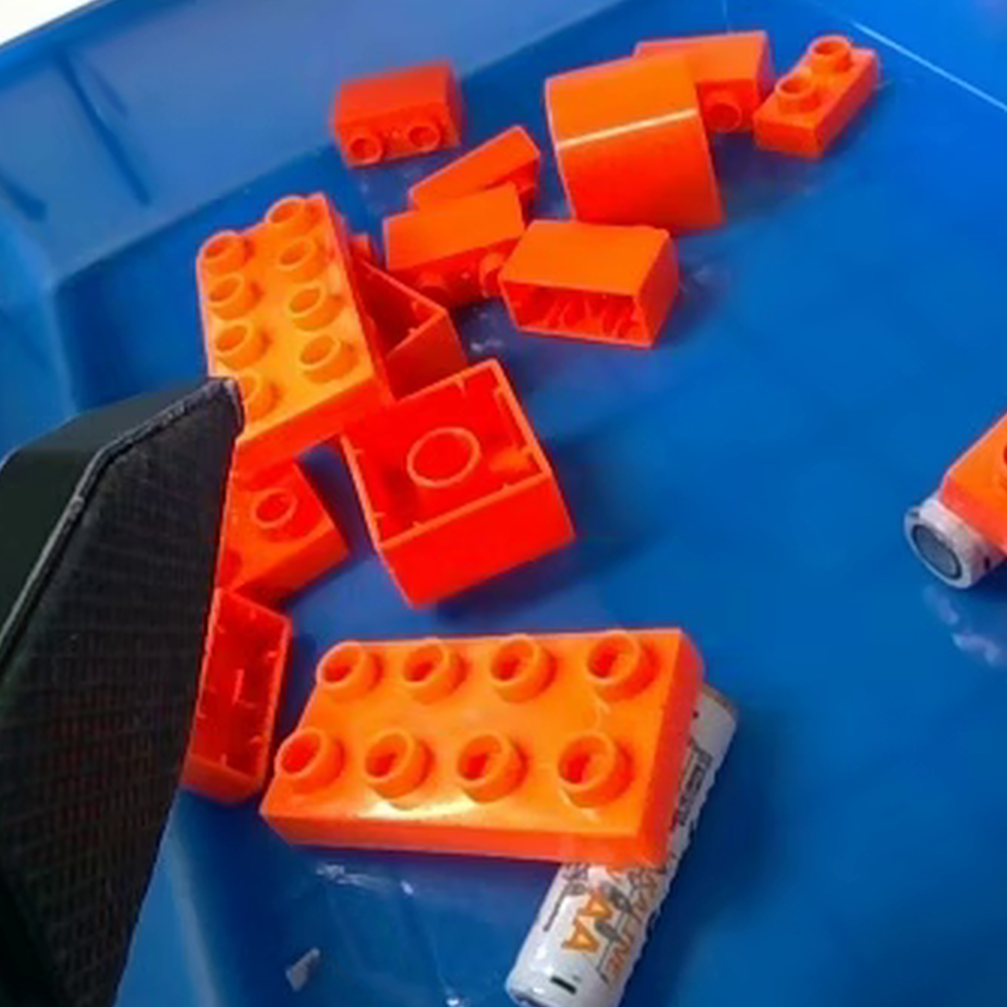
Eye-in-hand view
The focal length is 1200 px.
- What's the orange brick near x=535, y=749's width in millimetres? No need to be exact.
- Measured across, the orange brick near x=535, y=749 comes to 29 millimetres.
- Find the distance between the orange brick near x=535, y=749 and the battery near x=595, y=918. (in millimetres) No need to be exact.
- The segment joining the orange brick near x=535, y=749 and the battery near x=595, y=918 has a length of 22 millimetres.
